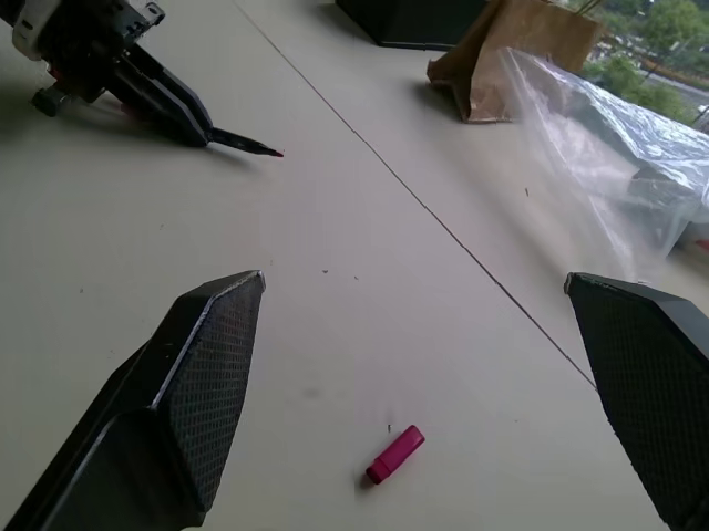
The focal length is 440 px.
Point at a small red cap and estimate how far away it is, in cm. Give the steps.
Pixel: (397, 454)
Endpoints: (370, 479), (418, 430)
Size in the image = √((418 − 370)² + (479 − 430)²) = 69 px
Physical size ≈ 3.1 cm
Depth = focal length × physical size ÷ size in the image = 440 × 3.1 ÷ 69 = 19.8 cm
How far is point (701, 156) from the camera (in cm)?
37.5
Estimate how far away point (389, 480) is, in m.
0.186
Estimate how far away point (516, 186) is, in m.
0.424
